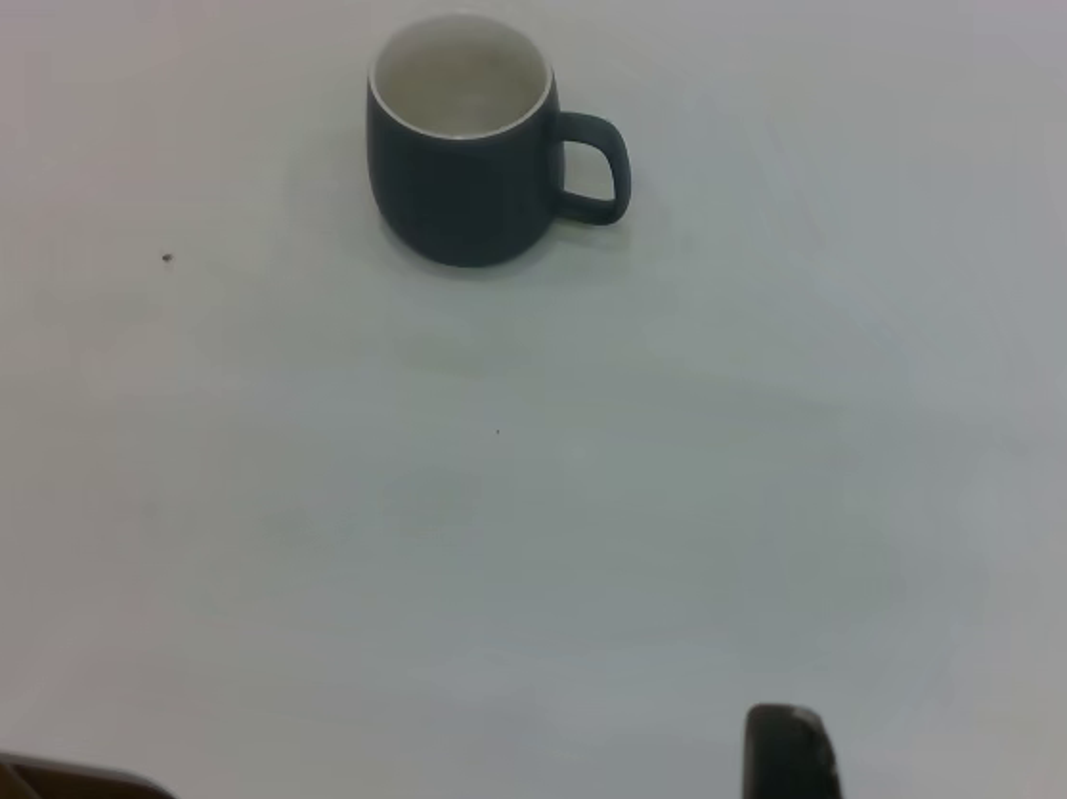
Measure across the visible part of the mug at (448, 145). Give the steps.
Actual size ≈ 9.5 cm
Edges: (370, 172), (560, 107)
Size in the image = √((560 − 370)² + (172 − 107)²) = 201 px
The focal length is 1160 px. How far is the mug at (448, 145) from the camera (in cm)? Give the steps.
Distance from the camera = focal length × actual size ÷ size in the image = 1160 × 9.5 ÷ 201 = 54.8 cm
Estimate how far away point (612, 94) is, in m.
0.64
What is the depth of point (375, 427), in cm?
53.1
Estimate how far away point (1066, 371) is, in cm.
56.3
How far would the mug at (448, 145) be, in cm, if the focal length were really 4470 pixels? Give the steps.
Distance from the camera = focal length × actual size ÷ size in the image = 4470 × 9.5 ÷ 201 = 211.3 cm
